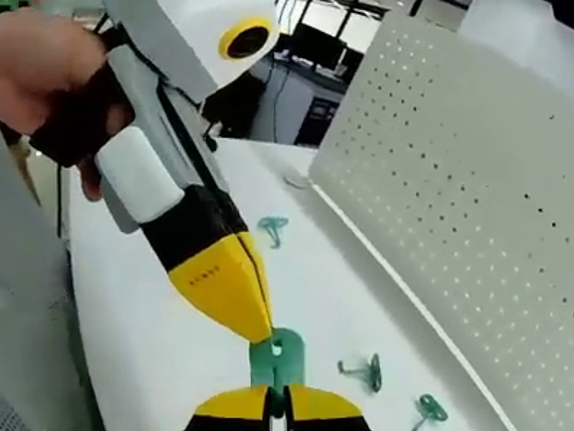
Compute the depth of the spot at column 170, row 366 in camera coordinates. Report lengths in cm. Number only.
22.1
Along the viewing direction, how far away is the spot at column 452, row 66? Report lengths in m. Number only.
0.355
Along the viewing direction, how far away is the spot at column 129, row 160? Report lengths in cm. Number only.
9.0
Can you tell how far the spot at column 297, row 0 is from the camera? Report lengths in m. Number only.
4.526
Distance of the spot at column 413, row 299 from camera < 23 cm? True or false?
False.
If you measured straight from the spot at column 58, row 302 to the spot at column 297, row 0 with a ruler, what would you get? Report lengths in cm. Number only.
585.9
